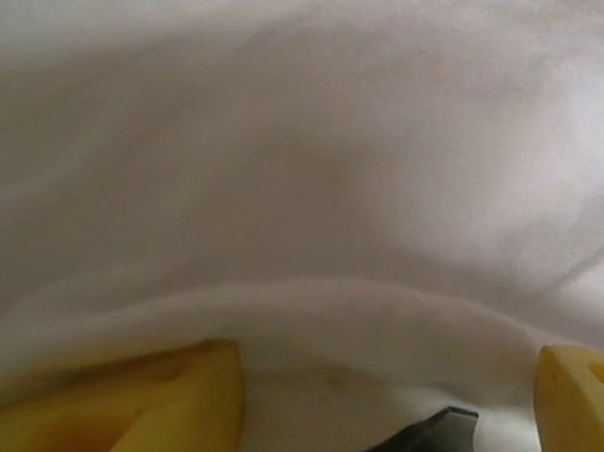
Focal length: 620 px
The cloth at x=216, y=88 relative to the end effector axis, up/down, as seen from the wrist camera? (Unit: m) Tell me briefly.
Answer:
0.036 metres up.
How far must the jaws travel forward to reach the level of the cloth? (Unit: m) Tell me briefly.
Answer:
That'd be 0.027 metres.
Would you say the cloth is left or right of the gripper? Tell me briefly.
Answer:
Should be left.
